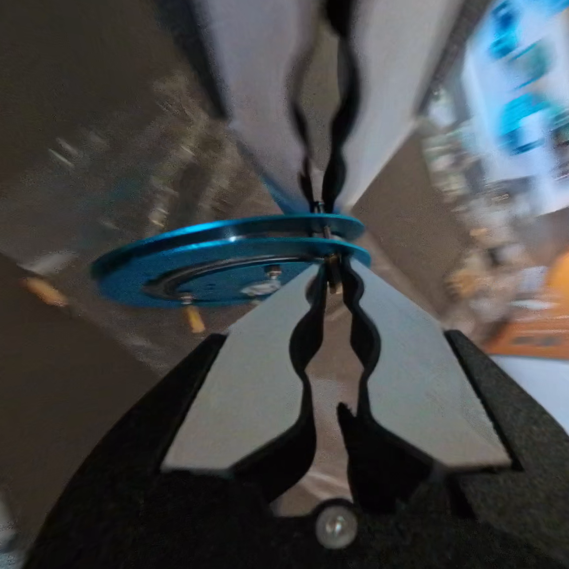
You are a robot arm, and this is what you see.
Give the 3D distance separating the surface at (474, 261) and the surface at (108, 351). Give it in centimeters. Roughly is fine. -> distance from the surface at (474, 261) to the surface at (108, 351) is roughly 32 centimetres
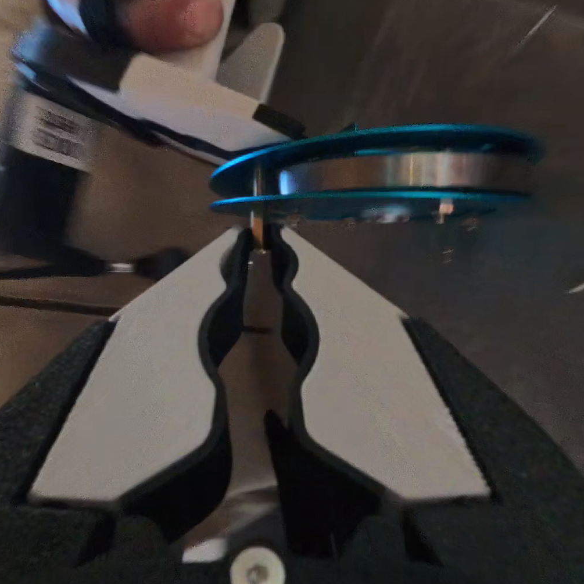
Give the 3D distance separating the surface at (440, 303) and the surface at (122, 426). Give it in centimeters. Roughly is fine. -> distance from the surface at (440, 303) to the surface at (122, 426) is roughly 18 centimetres
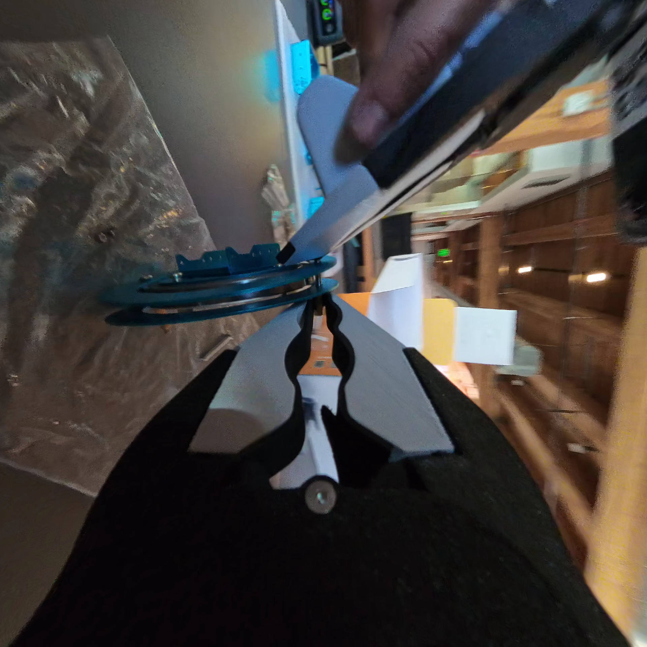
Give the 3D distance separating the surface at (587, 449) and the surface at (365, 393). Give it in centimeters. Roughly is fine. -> distance from the surface at (587, 449) to the surface at (365, 393) is roughly 540 centimetres
